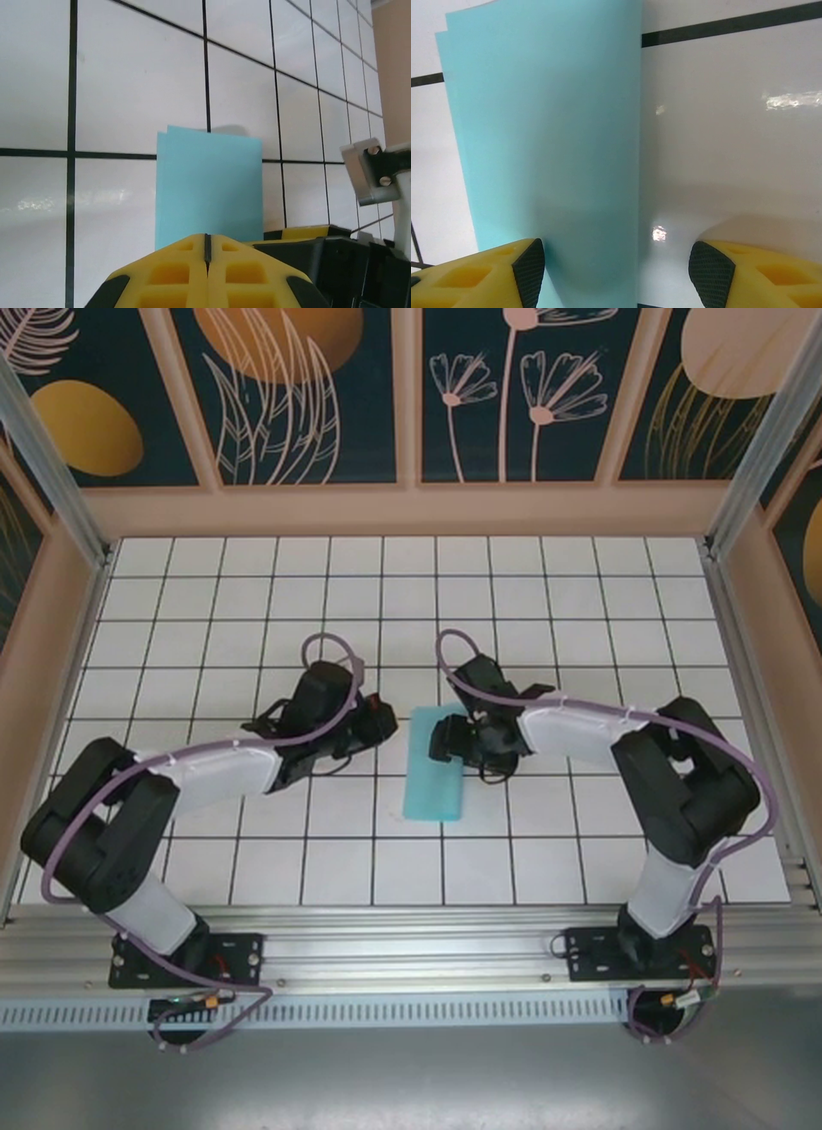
- the sheet near (209, 186) depth estimate: 0.197 m.
- farther target (the spot at pixel (185, 190), the spot at pixel (142, 236)): The spot at pixel (185, 190).
- more distant of the spot at pixel (279, 254) / the spot at pixel (17, 239): The spot at pixel (279, 254).
- the spot at pixel (34, 177) depth estimate: 0.123 m.
- the spot at pixel (72, 265) distance to camera: 0.130 m.
- depth of the spot at pixel (78, 101): 0.140 m.
